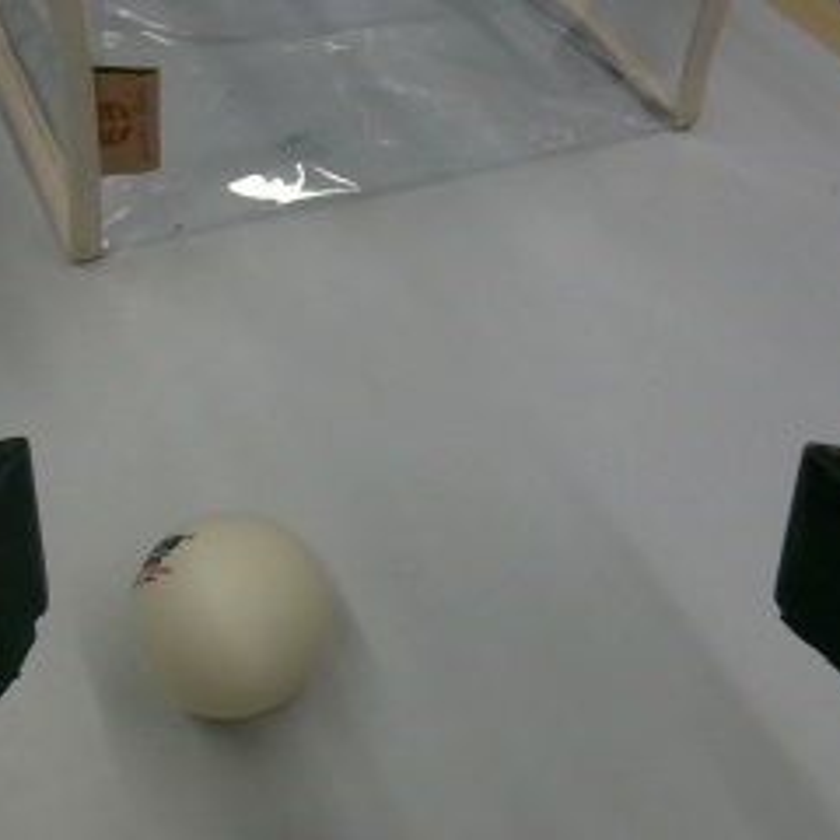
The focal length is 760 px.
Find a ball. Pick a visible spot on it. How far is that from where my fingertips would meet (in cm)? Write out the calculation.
Where the fingertips would meet: pixel (405, 463), depth: about 11.2 cm
Ball: pixel (232, 614), depth: about 13.7 cm
Ahead = object depth - fingertip depth = 13.7 - 11.2 = 2.5 cm
Right of the fingertips: about -2.9 cm
Down from the fingertips: about 2.9 cm
Distance = sqrt(ahead^2 + right^2 + down^2) = sqrt(2.5^2 + (-2.9)^2 + 2.9^2) = 4.8 cm
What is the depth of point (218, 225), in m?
0.247
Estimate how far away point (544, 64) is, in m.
0.328
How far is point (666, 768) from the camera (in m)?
0.162
